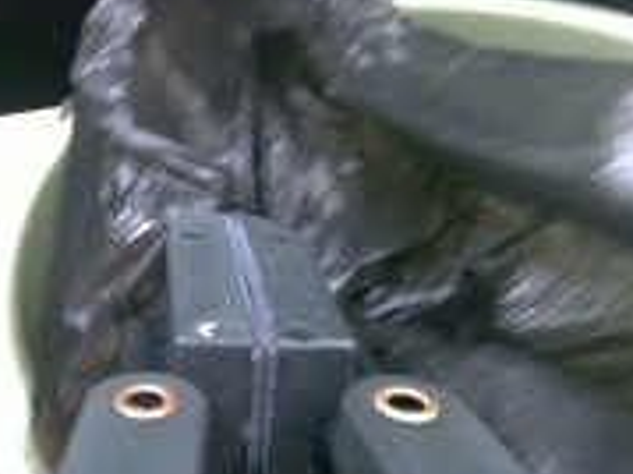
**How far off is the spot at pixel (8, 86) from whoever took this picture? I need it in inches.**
50.3 in.

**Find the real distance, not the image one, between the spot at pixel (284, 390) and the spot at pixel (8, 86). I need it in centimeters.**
134.1 cm.

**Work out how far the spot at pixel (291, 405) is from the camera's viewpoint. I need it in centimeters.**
8.1 cm.

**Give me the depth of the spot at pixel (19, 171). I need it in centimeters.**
49.4 cm.

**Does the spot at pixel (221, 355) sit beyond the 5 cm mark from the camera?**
Yes.

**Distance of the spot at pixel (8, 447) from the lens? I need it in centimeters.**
35.1 cm.

